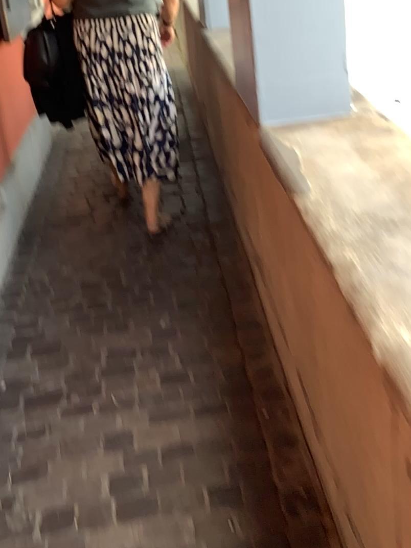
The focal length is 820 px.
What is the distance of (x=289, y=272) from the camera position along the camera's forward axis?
2.19 meters

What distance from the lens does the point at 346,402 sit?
1607mm

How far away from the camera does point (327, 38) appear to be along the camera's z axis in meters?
2.34

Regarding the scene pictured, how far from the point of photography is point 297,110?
243 cm

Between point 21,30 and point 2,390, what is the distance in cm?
209

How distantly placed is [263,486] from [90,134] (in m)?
2.07

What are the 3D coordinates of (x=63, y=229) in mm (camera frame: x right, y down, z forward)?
(-678, -212, 3914)

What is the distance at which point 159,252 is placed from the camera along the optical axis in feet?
11.7

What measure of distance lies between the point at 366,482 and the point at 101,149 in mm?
2449

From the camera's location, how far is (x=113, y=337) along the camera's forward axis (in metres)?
2.89

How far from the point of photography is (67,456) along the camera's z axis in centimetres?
230

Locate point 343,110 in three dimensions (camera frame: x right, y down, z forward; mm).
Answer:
(422, -498, 2467)

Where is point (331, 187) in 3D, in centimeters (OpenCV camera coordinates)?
(29, -20, 190)

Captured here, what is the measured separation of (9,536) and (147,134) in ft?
6.48

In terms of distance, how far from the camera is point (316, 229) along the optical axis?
1.72m

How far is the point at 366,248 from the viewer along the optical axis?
159 centimetres
